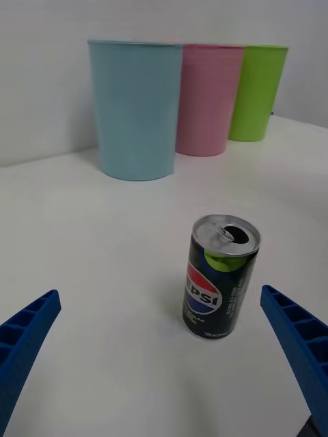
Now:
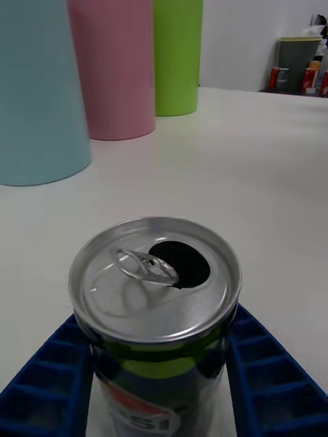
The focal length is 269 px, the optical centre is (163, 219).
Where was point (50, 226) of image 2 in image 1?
[145, 210]
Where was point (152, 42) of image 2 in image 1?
[237, 85]
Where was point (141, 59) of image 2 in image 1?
[226, 97]
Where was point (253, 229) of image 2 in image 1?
[284, 239]
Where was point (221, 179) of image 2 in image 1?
[271, 200]
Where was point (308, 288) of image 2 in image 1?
[310, 280]
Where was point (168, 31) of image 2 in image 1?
[252, 74]
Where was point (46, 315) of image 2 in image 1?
[144, 259]
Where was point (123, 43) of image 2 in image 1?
[215, 85]
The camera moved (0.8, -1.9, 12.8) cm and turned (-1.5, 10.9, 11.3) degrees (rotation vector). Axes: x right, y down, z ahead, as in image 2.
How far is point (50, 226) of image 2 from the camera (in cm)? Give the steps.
In image 1: (145, 210)
Lens distortion: small
With the camera's turn undone = (145, 210) rotated by (1.5, -10.9, -11.3) degrees = (90, 212)
Shift in x = 90 - 50 = 40 px
Pixels from centre = 90 - 163 = -73 px
Depth = (focal length * move right - pixels from centre * move ahead) / shift = (269 * 0.8 - (-73) * 12.8) / 40 = (215.2 - (-934.4)) / 40 = 1149.6 / 40 = 28.7 cm
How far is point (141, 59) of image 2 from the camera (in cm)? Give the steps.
In image 1: (226, 97)
Lens distortion: small
With the camera's turn undone = (226, 97) rotated by (1.5, -10.9, -11.3) degrees = (149, 86)
Shift in y = 86 - 59 = 27 px
Pixels from centre = 86 - 219 = -133 px
Depth = (focal length * move down - pixels from centre * move ahead) / shift = (269 * (-1.9) - (-133) * 12.8) / 27 = (-511.1 - (-1702.4)) / 27 = 1191.3 / 27 = 44.1 cm
